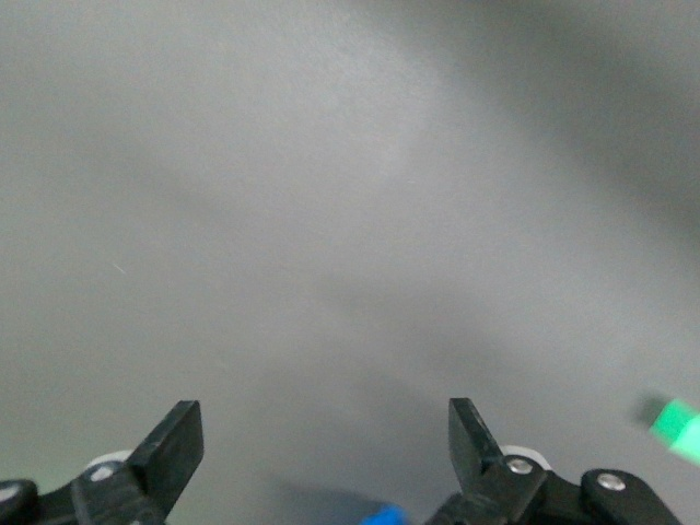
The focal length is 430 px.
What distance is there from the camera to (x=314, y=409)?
0.475m

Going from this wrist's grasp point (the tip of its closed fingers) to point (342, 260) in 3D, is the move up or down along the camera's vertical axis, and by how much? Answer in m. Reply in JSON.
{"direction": "up", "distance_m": 0.069}

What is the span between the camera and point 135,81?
43.8 cm

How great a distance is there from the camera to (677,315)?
0.406 m

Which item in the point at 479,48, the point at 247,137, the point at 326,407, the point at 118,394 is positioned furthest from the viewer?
the point at 118,394

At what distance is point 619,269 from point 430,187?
199 millimetres

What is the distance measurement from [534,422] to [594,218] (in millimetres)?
218

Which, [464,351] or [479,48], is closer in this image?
[479,48]

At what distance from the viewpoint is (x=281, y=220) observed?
1.453 ft

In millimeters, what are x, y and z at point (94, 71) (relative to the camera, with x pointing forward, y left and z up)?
(442, 273, 206)

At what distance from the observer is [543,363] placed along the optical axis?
0.432 m

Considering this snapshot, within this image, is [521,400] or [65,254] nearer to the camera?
[521,400]

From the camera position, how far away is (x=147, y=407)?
0.504m

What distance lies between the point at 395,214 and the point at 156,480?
1.122ft

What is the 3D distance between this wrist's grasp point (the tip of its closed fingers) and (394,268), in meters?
0.283

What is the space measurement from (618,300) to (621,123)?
0.167 m

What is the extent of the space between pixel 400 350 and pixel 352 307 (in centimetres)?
6.8

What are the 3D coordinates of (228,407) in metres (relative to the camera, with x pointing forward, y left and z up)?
(0.489, 0.145, -0.162)

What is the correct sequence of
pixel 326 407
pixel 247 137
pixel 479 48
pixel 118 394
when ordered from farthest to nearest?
pixel 118 394 > pixel 326 407 > pixel 247 137 > pixel 479 48

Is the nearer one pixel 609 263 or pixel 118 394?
pixel 609 263

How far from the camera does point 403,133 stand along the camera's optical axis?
1.350 ft

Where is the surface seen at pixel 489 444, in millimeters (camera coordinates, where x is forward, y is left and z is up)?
(116, -38, -49)

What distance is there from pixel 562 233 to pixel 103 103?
19.32 inches

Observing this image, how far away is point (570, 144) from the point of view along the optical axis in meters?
0.393

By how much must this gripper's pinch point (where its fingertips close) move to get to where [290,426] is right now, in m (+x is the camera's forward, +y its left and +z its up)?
(0.318, 0.062, -0.119)

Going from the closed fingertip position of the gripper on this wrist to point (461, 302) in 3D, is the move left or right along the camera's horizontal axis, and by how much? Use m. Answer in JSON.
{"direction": "right", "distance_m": 0.120}

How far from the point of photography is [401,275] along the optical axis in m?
0.436
